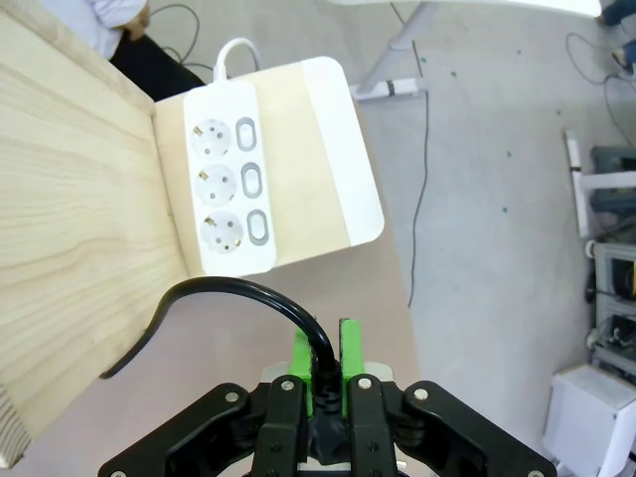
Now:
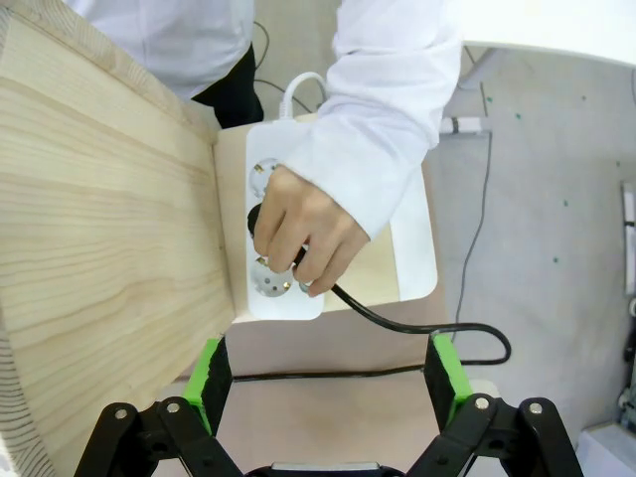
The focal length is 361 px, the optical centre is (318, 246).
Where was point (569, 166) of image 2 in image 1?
[509, 118]
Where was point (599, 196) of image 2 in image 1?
[542, 145]
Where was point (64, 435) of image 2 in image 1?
[31, 385]
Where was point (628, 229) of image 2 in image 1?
[575, 174]
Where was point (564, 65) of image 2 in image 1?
[497, 22]
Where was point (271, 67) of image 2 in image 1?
[203, 47]
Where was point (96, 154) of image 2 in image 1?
[45, 116]
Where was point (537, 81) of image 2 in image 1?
[470, 40]
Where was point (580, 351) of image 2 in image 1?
[540, 296]
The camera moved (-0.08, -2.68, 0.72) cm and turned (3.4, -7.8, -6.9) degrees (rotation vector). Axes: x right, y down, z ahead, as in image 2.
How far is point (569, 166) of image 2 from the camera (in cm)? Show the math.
Same point in image 1: (509, 118)
Lens distortion: too large to triangulate
Estimated depth ≈ 125.6 cm
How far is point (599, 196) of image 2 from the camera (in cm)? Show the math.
Same point in image 1: (542, 145)
Lens distortion: too large to triangulate
Estimated depth ≈ 125.3 cm
